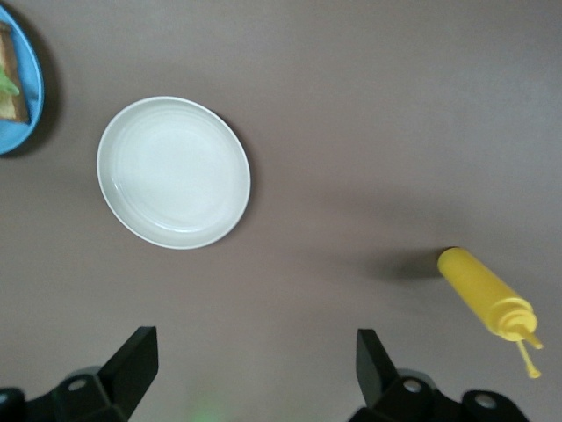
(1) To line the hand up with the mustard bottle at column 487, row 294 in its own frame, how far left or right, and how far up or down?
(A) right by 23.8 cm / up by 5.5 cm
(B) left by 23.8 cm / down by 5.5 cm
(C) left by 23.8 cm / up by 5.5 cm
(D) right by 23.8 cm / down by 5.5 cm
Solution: D
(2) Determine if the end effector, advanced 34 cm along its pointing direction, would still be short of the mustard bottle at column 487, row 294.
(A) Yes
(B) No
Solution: B
